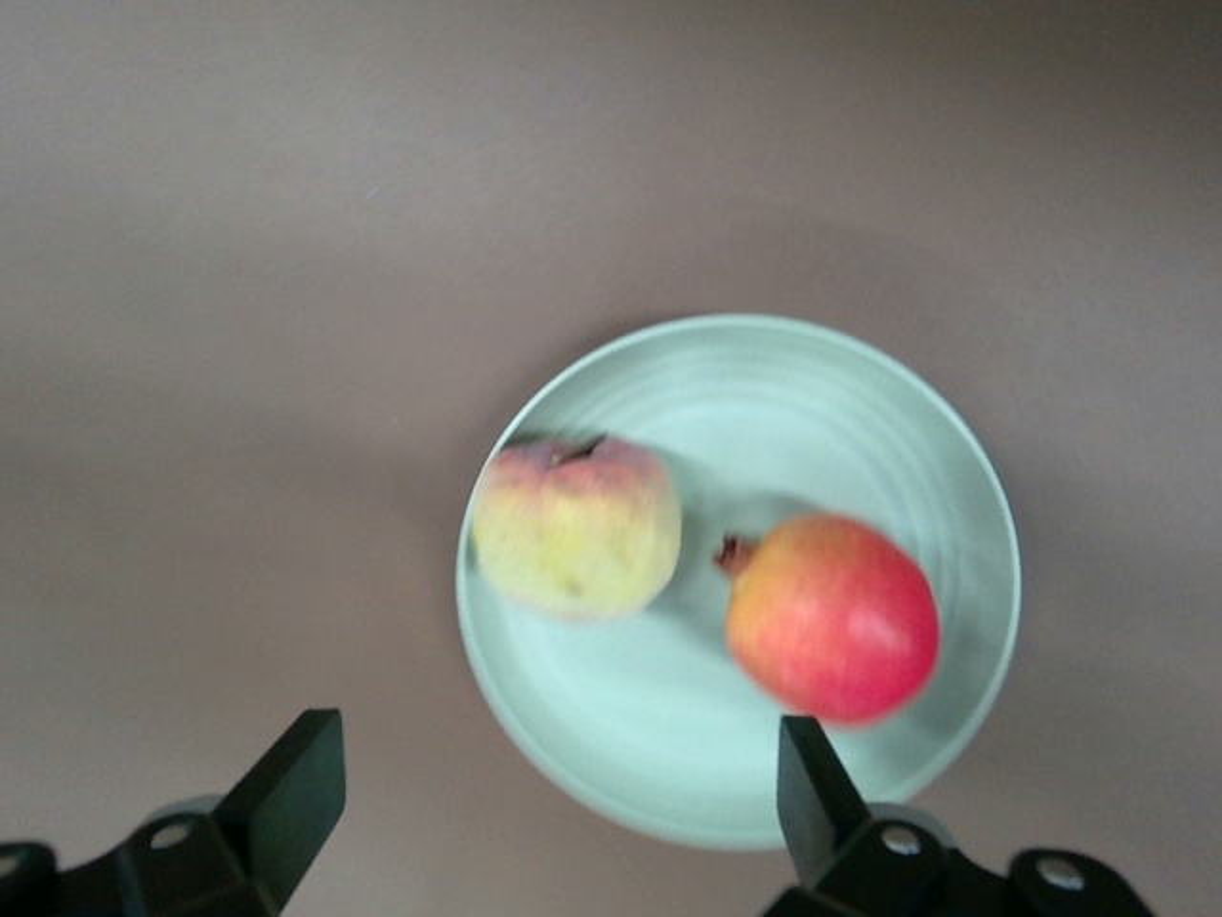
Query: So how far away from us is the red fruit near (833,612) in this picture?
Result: 24.8 cm
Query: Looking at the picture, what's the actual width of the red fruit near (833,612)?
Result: 7.3 cm
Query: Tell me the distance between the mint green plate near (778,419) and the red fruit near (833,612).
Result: 8.8 cm
